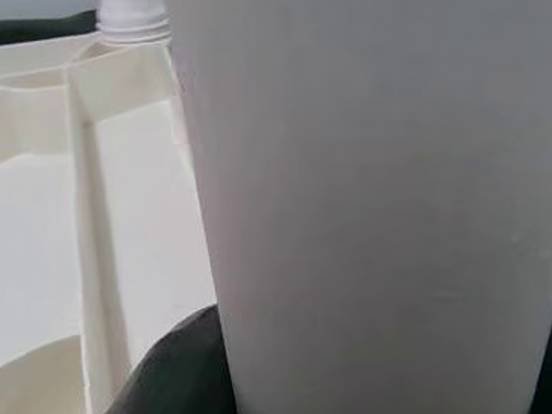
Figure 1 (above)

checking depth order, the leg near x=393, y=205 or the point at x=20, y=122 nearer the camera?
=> the leg near x=393, y=205
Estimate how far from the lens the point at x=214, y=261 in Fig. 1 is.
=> 6 centimeters
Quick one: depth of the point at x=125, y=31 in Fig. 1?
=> 31 centimeters
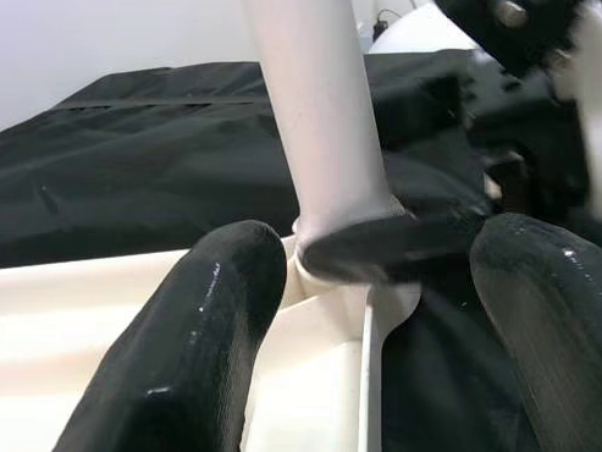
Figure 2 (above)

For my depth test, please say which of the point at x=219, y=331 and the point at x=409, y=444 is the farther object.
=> the point at x=409, y=444
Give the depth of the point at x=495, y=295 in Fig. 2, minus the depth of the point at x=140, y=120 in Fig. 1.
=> -22 centimeters
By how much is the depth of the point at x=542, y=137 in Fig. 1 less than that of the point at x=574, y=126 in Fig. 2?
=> 9 centimeters
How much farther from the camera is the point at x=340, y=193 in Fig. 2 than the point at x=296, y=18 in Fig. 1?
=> 14 centimeters
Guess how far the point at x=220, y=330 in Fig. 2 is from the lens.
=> 7 centimeters
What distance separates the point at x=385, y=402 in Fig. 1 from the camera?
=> 6 centimeters
